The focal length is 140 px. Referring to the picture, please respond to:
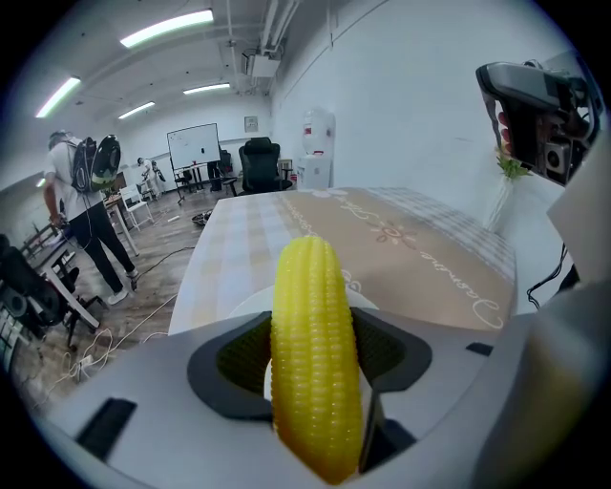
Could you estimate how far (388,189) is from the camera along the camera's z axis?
60.1cm

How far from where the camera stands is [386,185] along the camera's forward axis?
0.851 metres

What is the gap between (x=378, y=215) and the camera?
34.3 centimetres

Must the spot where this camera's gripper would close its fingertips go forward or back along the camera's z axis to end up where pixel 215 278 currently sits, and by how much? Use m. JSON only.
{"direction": "forward", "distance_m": 0.056}

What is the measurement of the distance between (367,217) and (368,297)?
0.231 metres

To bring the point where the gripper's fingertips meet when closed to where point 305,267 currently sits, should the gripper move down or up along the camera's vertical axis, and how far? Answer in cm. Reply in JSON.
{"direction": "up", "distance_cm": 3.8}

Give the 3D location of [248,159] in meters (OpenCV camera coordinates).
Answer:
(-0.711, -1.026, 1.551)

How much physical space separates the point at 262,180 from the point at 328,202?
1570 millimetres

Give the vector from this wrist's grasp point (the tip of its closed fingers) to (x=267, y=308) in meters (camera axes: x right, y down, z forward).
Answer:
(-0.045, 0.007, 0.016)

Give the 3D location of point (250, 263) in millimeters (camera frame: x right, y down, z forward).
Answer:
(-79, 28, 193)

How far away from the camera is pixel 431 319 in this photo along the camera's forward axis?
118 millimetres

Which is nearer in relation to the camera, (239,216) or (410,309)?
(410,309)

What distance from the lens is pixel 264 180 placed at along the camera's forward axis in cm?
168.6

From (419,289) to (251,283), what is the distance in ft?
0.692

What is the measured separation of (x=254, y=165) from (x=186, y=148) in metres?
2.474

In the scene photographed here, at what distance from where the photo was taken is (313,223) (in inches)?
11.55

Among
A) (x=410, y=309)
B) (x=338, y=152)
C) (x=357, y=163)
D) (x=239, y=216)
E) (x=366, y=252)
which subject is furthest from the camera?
(x=338, y=152)

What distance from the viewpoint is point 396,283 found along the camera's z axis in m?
0.165

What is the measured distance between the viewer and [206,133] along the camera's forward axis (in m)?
2.369

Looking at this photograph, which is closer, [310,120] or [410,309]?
[410,309]

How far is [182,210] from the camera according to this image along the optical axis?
8.101ft

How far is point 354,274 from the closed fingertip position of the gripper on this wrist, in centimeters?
8.8

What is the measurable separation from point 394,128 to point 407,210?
0.700 meters

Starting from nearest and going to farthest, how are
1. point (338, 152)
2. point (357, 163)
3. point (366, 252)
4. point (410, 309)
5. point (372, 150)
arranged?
point (410, 309) < point (366, 252) < point (372, 150) < point (357, 163) < point (338, 152)

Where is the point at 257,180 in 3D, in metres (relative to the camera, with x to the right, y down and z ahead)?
(-0.619, -0.773, 1.668)

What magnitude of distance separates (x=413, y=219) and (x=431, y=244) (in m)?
0.122
